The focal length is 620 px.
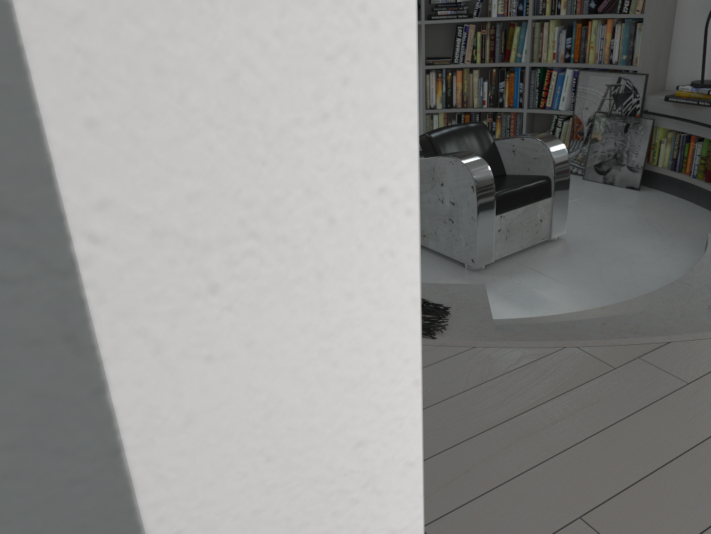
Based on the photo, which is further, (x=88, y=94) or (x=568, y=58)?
(x=568, y=58)

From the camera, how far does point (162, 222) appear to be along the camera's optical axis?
245mm

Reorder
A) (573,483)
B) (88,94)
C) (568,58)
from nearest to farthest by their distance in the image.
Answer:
(88,94), (573,483), (568,58)

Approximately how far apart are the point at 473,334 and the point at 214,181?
1803mm

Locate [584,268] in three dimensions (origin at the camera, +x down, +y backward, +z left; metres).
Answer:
(0.12, -3.57, -1.33)

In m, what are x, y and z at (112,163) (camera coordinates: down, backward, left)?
(-0.03, -0.23, 0.09)

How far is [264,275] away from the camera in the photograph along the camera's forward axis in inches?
10.9

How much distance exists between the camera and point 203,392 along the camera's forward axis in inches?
11.0

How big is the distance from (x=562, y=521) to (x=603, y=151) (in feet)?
14.5

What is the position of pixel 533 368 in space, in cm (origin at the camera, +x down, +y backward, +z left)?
(29, -148, -43)

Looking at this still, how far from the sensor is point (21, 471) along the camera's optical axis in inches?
9.8

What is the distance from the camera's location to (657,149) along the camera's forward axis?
4.77 m

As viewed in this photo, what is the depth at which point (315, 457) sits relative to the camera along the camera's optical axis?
1.07 feet

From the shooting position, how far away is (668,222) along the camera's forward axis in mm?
4167

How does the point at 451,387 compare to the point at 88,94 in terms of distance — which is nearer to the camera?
the point at 88,94

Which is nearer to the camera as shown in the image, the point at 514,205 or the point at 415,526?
the point at 415,526

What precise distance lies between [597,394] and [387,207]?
1.25 meters

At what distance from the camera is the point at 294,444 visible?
1.04 ft

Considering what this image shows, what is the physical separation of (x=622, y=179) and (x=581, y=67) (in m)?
0.99

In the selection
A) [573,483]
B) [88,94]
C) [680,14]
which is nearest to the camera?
[88,94]

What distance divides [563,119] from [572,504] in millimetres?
4722

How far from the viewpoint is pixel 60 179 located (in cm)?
22

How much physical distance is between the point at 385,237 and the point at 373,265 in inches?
0.6
